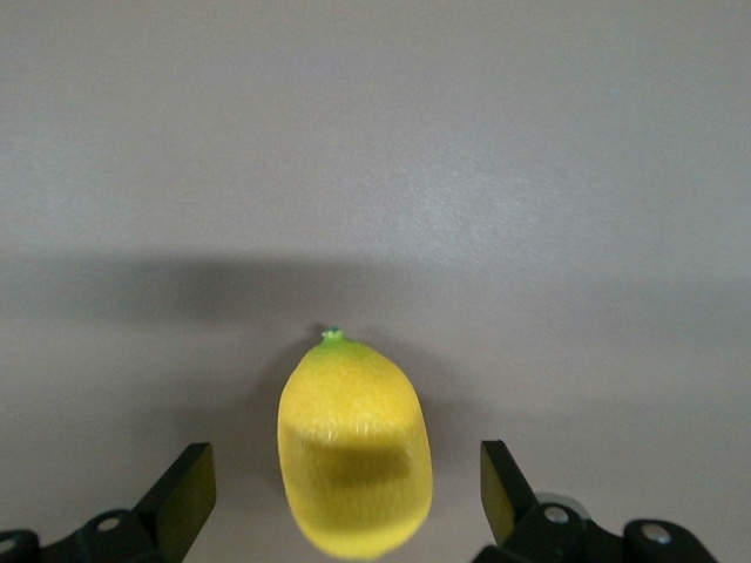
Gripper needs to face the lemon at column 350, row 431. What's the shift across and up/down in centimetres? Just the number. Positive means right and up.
(+0.1, +0.8)

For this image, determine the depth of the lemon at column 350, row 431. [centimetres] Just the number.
15.9

